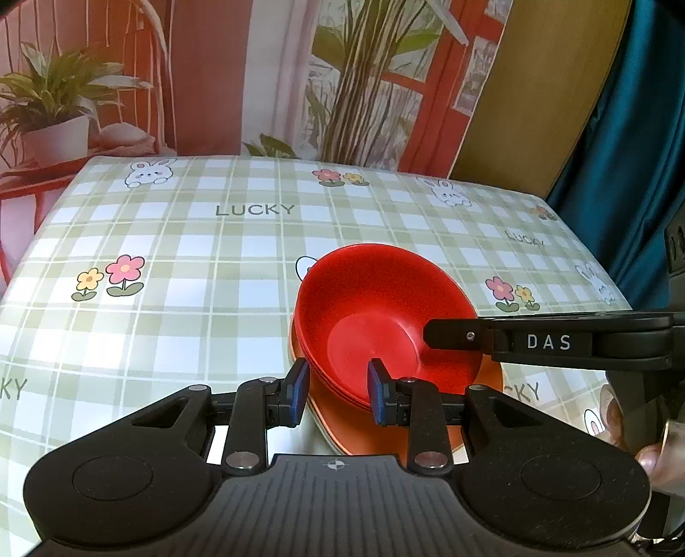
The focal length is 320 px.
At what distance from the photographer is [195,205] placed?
1.123ft

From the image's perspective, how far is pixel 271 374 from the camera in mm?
231

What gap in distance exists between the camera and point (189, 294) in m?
0.261

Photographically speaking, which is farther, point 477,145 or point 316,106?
point 477,145

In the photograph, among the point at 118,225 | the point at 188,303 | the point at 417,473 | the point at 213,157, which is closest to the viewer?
the point at 417,473

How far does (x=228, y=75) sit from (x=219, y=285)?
0.324 metres

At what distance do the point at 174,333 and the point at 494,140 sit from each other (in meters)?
0.632

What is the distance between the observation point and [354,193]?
42.6cm

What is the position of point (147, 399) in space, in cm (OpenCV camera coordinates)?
(-13.7, 7.9, 19.2)

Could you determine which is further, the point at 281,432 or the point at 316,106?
the point at 316,106

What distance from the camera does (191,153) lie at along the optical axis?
1.525 feet

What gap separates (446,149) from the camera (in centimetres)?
52.8

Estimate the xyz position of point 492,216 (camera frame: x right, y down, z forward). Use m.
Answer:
(0.258, -0.123, 0.480)

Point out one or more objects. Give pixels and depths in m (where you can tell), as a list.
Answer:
- teal curtain [634,150]
- orange plate [342,429]
- tablecloth [192,274]: 0.275 m

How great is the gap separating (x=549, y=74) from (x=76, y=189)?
0.839 m

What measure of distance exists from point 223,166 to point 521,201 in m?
0.567

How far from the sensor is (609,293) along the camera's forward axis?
0.425 metres

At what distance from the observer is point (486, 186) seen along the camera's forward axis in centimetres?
57.0
